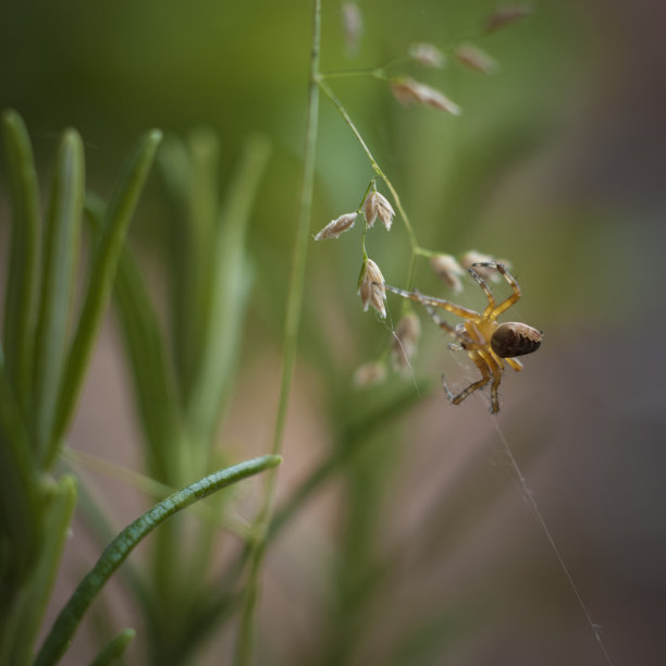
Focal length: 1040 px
- the spider seen at (483, 334) depth (from camera): 0.093m.
- deeper of the dry seed pod seen at (422, 96) and pixel (190, 246): Pixel (190, 246).
- more remote of pixel (15, 368) and pixel (187, 452): Pixel (187, 452).
- range to pixel (469, 333): 0.093m.
- straight-line distance the spider seen at (483, 334) to the dry seed pod seen at (422, 96): 0.027m.
